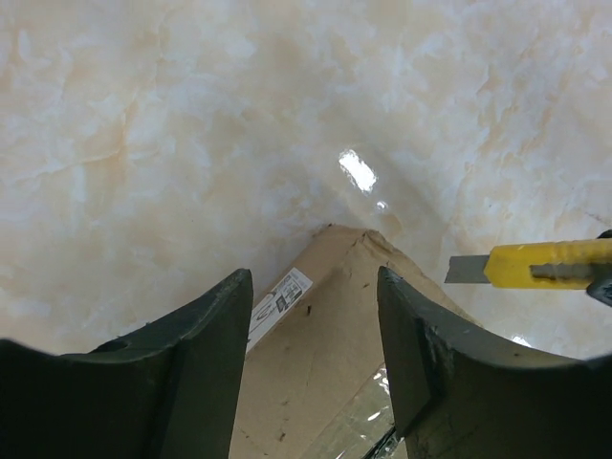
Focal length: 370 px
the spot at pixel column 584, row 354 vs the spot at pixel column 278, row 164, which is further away Farther: the spot at pixel column 584, row 354
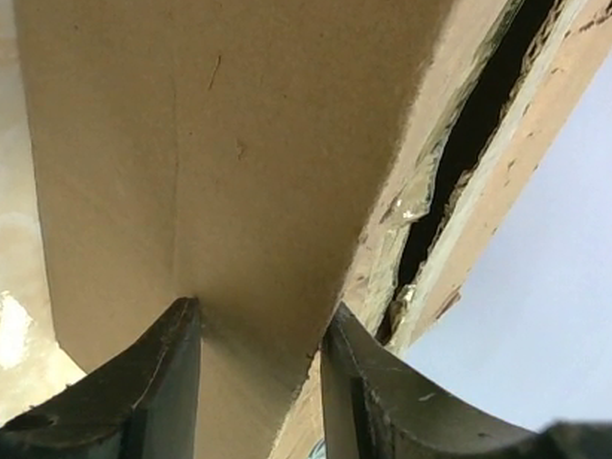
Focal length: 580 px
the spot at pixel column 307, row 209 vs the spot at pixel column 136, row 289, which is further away Farther: the spot at pixel column 136, row 289
